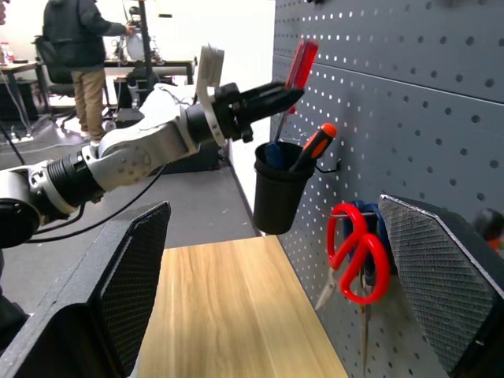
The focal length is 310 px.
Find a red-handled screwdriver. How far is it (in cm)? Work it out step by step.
Position in the image: (320, 139)
Edge pixels: (298, 169), (332, 125)
Size in the image = sqrt((332 - 298)^2 + (169 - 125)^2) = 56 px
Actual size ≈ 6.6 cm
Distance = focal length * actual size / size in the image = 310 * 6.6 / 56 = 36.5 cm
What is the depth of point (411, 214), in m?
0.086
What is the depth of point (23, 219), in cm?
32.0
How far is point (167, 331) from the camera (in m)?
0.483
